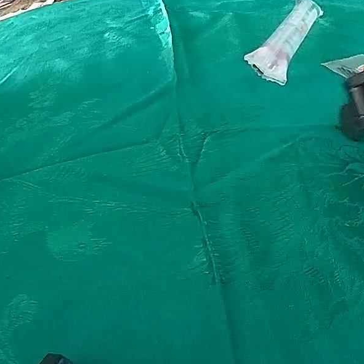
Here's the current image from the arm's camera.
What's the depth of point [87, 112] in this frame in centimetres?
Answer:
21.3
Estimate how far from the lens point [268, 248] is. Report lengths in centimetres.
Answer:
13.2
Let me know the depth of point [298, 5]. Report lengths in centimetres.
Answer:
27.2
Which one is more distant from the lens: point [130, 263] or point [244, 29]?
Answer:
point [244, 29]
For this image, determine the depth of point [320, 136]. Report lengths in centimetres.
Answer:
17.5
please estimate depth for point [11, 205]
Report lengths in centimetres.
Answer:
16.6
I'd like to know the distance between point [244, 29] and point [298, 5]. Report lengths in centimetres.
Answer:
5.0
